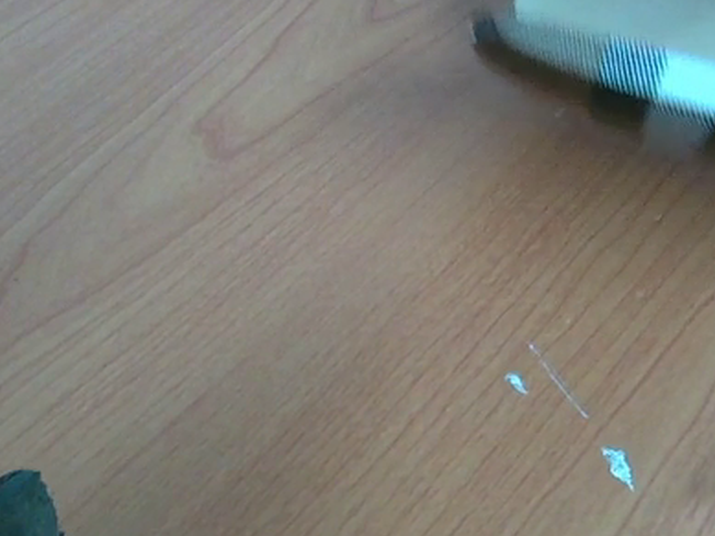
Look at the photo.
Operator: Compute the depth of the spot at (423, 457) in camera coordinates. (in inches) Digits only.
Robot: 8.5
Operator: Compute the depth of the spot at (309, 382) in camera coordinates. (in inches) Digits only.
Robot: 8.9
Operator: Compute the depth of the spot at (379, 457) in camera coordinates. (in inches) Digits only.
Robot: 8.5
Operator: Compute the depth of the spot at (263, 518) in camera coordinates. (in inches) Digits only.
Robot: 8.2
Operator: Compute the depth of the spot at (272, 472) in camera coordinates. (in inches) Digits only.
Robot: 8.4
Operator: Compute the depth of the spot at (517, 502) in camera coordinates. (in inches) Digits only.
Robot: 8.2
